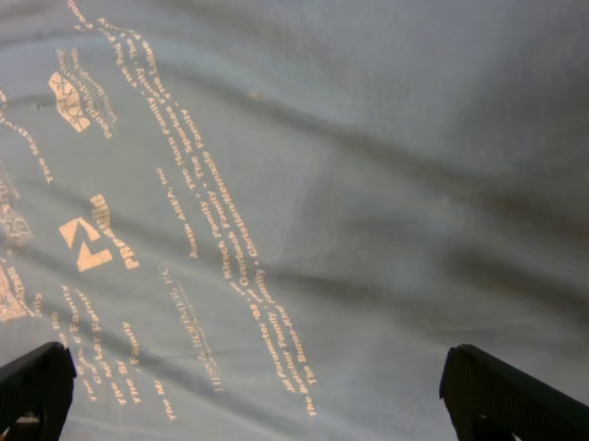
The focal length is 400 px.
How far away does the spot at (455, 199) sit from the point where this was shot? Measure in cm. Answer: 16.3 cm.
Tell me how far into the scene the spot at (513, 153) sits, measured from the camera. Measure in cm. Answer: 15.1 cm.
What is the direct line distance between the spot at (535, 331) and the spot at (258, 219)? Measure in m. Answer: 0.127 m.
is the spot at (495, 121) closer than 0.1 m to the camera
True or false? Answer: False.
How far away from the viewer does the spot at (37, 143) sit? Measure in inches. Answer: 10.2 in.
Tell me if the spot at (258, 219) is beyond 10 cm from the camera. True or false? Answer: True.
